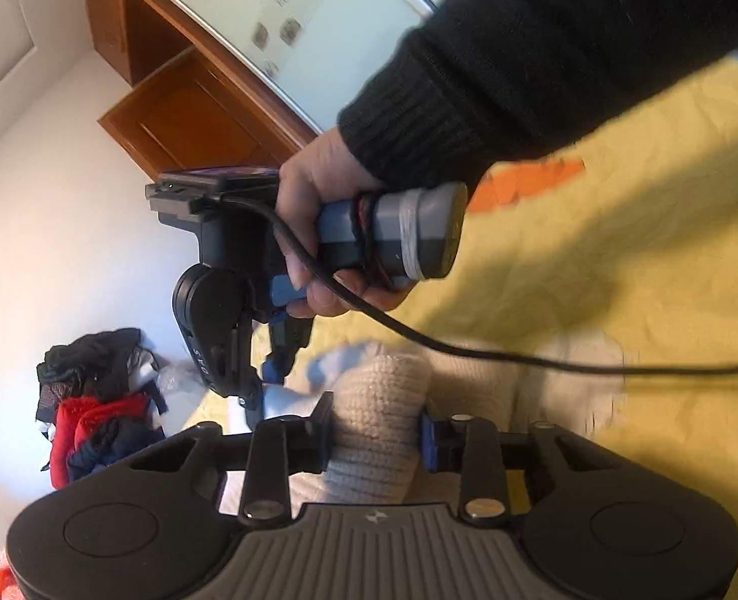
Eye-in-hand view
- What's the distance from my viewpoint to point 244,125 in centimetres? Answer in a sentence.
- The camera sees point 244,125 at a depth of 237.1 cm.
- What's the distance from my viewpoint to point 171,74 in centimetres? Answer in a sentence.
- The camera sees point 171,74 at a depth of 210.3 cm.
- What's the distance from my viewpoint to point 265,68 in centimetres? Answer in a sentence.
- The camera sees point 265,68 at a depth of 122.6 cm.
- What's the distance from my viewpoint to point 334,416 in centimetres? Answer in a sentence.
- The camera sees point 334,416 at a depth of 12.6 cm.
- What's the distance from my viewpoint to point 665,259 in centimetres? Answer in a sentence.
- The camera sees point 665,259 at a depth of 14.5 cm.
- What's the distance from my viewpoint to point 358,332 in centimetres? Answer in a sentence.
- The camera sees point 358,332 at a depth of 36.5 cm.
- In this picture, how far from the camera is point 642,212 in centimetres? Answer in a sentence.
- The estimated depth of point 642,212 from the camera is 17.9 cm.
